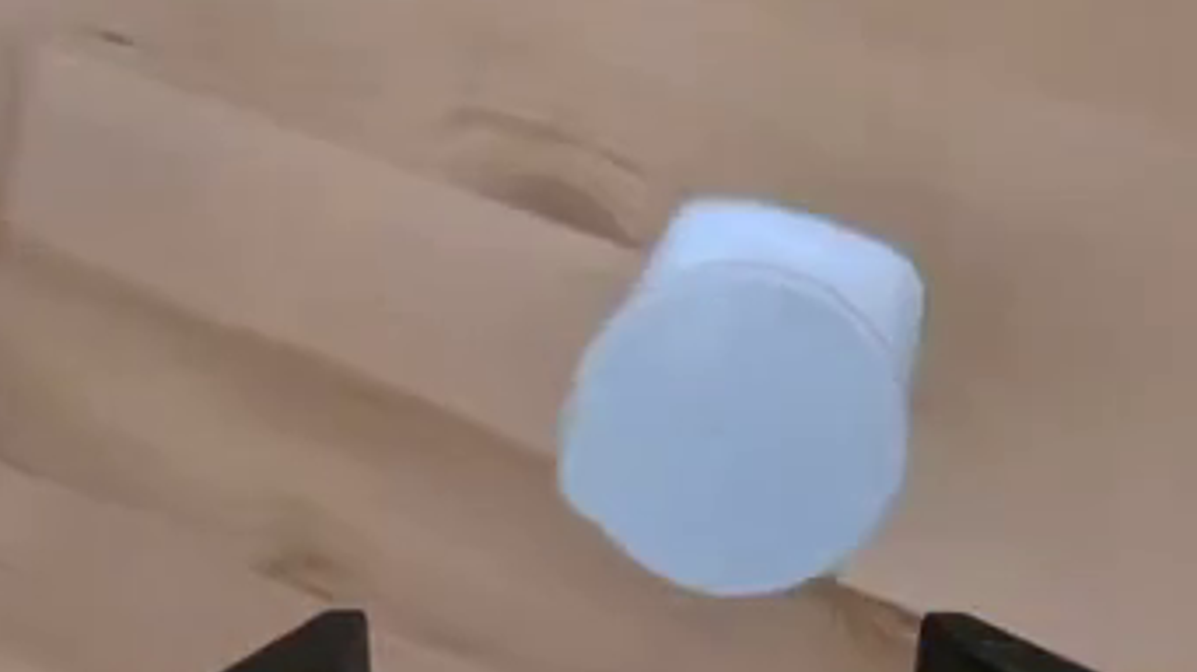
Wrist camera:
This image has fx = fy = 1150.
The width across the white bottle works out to 4 centimetres.
